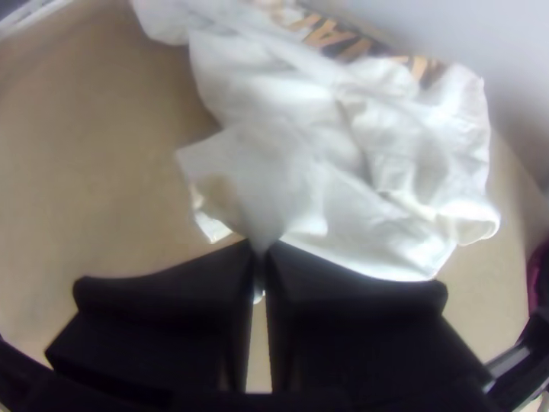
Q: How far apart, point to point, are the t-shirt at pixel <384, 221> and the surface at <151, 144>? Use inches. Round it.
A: Straight line: 8 in.
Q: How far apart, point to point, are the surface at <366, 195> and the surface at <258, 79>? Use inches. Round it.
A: Straight line: 6 in.
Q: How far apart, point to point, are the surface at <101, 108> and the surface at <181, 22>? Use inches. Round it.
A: Straight line: 6 in.
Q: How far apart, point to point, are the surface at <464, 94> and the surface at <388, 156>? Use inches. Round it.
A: Straight line: 8 in.
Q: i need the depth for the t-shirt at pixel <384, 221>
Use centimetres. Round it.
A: It's roughly 20 cm from the lens.
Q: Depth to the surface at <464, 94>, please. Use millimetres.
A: Maybe 253 mm.
